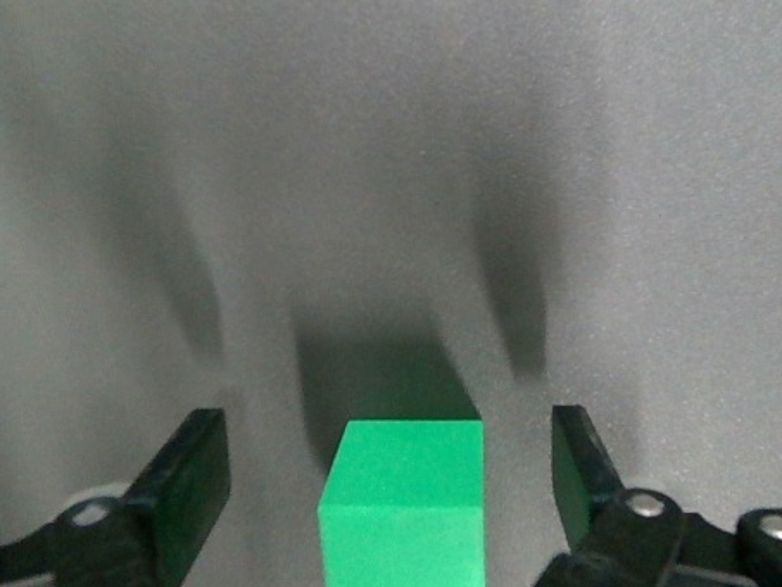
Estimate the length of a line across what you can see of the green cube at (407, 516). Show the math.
True size ≈ 3.4 cm
Edge pixels: (318, 516), (484, 516)
Size in the image = 484 − 318 = 166 px
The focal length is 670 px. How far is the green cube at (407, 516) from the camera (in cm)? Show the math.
Distance from the camera = focal length × true size / size in the image = 670 × 3.4 / 166 = 13.7 cm
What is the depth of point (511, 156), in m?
0.154
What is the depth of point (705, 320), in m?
0.160
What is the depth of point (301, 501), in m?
0.176
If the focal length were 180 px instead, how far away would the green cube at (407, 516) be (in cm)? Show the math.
Distance from the camera = focal length × true size / size in the image = 180 × 3.4 / 166 = 3.7 cm
